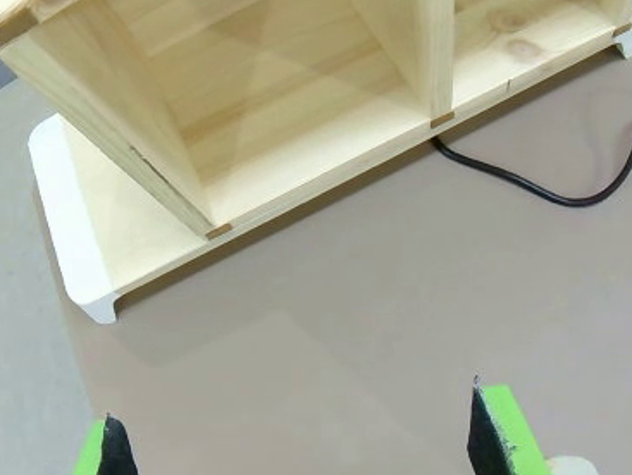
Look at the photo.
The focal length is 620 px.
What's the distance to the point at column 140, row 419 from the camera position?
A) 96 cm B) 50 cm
B) 50 cm
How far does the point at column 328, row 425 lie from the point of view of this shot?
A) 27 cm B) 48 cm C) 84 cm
B) 48 cm
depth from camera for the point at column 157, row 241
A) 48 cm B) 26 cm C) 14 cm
A) 48 cm
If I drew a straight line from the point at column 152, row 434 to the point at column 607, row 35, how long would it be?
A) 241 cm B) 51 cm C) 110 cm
B) 51 cm
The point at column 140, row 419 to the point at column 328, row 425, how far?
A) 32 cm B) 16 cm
B) 16 cm
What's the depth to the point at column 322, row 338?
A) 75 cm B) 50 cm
B) 50 cm
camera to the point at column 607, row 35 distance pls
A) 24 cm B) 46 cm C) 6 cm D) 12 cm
B) 46 cm
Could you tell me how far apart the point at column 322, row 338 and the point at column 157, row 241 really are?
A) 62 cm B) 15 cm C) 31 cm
B) 15 cm
